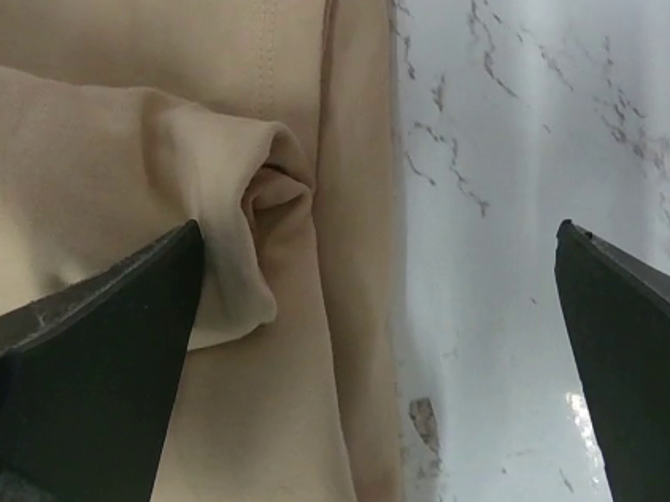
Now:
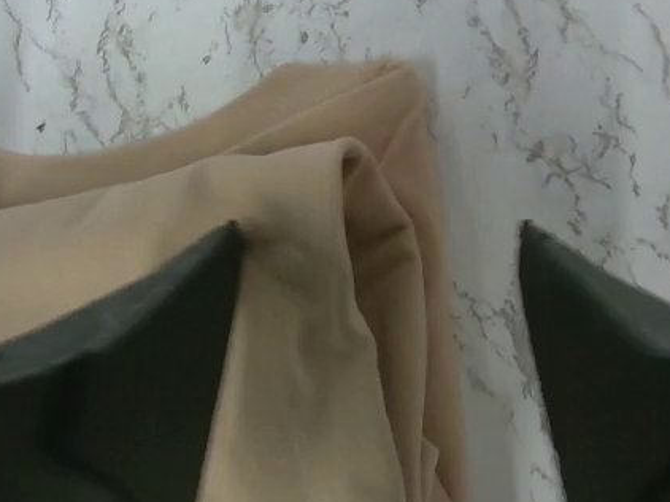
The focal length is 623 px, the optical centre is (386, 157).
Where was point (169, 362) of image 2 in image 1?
on the gripper
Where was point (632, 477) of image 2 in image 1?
on the gripper
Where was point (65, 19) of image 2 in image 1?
out of view
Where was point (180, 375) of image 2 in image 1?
on the gripper
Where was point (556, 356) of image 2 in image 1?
on the gripper
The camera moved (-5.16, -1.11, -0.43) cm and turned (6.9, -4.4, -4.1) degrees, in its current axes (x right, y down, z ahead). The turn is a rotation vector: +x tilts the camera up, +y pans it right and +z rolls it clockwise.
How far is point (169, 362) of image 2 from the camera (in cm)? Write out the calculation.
In image 1: it moves with the camera, so can't triangulate
Estimated depth ≈ 10.1 cm
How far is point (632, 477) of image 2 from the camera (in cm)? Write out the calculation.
In image 1: it moves with the camera, so can't triangulate
Estimated depth ≈ 8.3 cm
